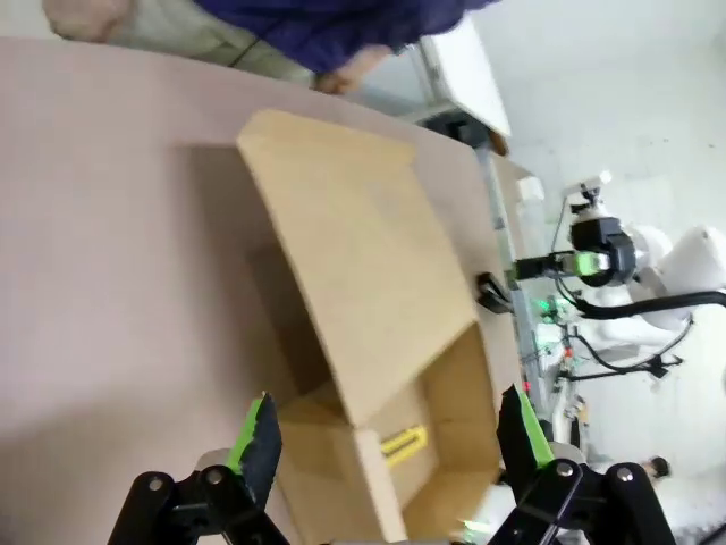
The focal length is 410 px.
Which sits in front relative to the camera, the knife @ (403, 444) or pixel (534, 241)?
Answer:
knife @ (403, 444)
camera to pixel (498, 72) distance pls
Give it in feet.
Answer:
8
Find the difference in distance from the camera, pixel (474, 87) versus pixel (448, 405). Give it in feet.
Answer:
2
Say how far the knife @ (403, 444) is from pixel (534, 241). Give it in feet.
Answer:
6
